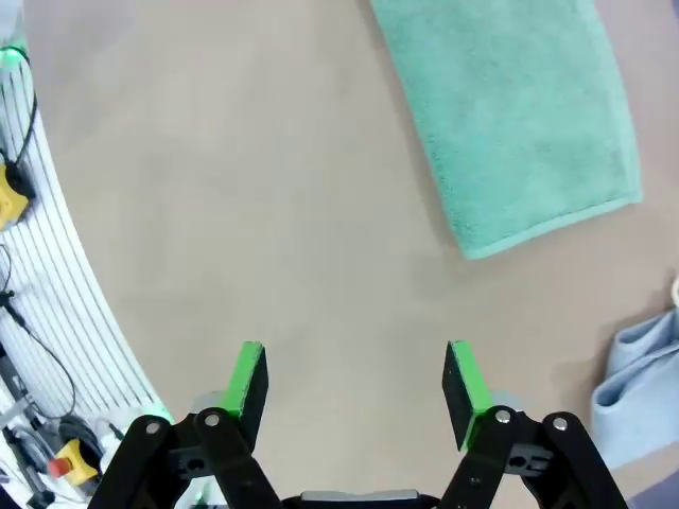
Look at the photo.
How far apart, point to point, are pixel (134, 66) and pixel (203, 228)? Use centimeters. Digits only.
15.3
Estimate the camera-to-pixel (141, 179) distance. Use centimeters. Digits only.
28.5
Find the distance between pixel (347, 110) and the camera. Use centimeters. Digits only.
25.5
